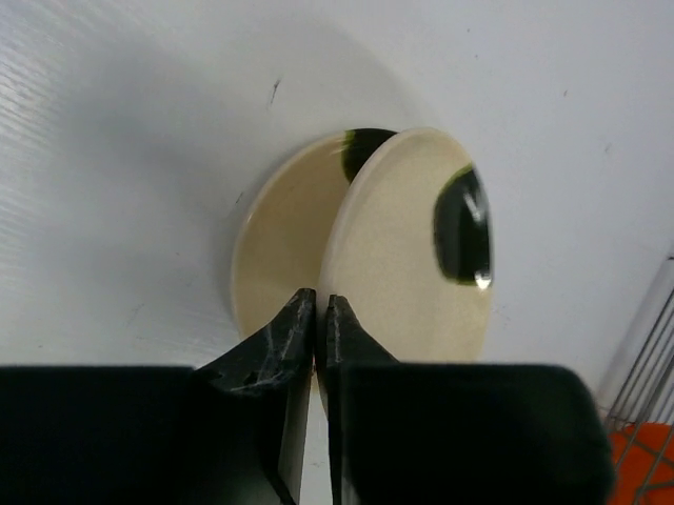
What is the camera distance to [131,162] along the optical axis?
169 millimetres

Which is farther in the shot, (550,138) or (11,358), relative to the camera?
(550,138)

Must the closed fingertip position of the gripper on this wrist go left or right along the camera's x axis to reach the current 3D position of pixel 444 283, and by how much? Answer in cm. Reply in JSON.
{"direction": "right", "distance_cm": 6.9}

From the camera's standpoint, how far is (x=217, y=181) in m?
0.189

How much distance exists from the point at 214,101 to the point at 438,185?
120mm

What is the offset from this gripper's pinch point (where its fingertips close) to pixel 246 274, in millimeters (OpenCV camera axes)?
(-38, -8, 51)

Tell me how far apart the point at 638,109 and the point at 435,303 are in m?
0.275

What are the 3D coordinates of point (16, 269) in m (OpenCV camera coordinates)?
(-0.125, 0.005, 0.159)

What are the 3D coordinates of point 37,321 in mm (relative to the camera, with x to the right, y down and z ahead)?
(-122, 27, 167)

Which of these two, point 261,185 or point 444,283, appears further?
point 444,283

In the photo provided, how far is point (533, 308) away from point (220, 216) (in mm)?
275

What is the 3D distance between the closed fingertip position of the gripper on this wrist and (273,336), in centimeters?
5.0

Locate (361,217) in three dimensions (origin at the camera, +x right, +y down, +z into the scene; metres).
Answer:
(0.011, -0.018, 0.190)

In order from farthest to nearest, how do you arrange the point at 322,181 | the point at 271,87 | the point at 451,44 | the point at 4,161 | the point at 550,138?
the point at 550,138, the point at 451,44, the point at 322,181, the point at 271,87, the point at 4,161

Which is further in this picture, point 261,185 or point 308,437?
point 308,437

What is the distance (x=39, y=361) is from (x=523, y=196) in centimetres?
30.5

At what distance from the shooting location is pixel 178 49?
0.167 metres

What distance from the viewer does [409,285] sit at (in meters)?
0.220

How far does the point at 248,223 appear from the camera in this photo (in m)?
0.197

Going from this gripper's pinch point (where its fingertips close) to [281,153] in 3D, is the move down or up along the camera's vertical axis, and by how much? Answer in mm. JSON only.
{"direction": "up", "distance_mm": 67}

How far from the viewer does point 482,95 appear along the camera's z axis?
10.06 inches

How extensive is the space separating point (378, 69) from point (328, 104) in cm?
3.5

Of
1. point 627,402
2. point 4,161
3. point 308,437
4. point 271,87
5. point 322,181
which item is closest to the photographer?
point 4,161

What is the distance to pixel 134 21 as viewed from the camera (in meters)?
0.157

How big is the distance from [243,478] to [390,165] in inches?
6.29

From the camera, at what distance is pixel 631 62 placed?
325 mm

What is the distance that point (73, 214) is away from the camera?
163mm
